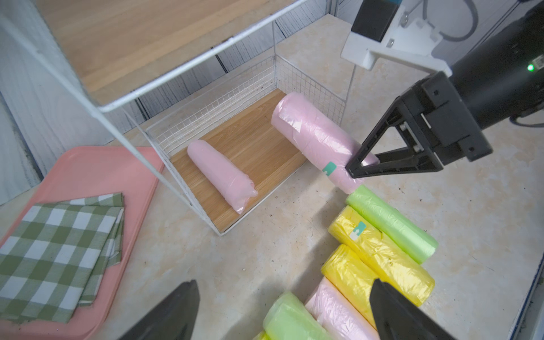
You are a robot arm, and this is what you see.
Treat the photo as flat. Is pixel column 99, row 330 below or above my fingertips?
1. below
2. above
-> 1
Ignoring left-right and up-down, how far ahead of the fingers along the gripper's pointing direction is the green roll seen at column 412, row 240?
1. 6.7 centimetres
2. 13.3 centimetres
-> 2
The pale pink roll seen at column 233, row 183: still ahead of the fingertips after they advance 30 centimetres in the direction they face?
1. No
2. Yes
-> 1
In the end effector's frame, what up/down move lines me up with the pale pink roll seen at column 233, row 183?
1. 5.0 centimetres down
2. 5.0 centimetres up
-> 1
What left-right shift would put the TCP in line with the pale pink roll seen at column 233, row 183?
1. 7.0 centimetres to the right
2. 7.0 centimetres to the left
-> 2
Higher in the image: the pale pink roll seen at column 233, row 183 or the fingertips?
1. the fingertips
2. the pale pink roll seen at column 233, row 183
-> 2
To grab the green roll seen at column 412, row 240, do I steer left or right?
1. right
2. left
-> 1
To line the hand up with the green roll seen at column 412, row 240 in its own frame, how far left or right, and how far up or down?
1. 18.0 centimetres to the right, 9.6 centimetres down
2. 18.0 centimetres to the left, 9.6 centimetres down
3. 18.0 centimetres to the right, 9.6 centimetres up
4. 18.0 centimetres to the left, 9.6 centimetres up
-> 1
